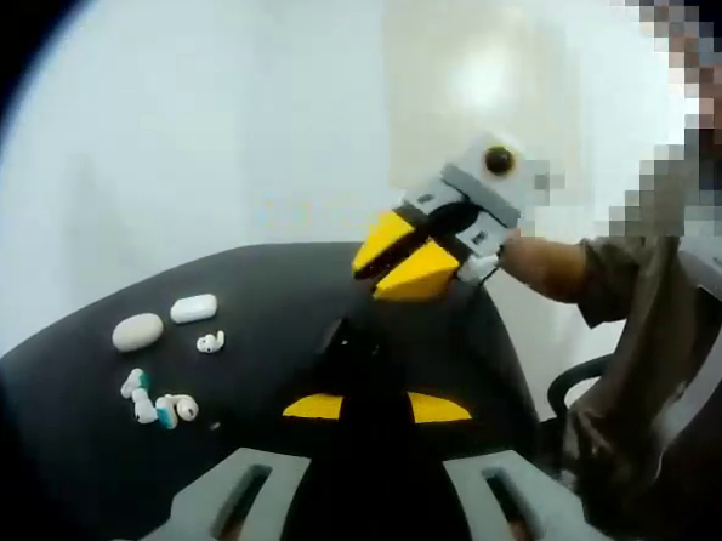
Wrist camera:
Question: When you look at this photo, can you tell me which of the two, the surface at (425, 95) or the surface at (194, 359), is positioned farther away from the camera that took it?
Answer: The surface at (425, 95) is deeper.

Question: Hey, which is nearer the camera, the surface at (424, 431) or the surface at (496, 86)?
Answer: The surface at (424, 431) is in front.

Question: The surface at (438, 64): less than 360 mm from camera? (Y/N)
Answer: N

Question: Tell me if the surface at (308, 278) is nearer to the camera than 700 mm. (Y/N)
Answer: Y

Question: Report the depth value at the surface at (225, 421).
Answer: It's roughly 111 mm from the lens.

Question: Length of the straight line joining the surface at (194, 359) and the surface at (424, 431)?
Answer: It comes to 185 mm.

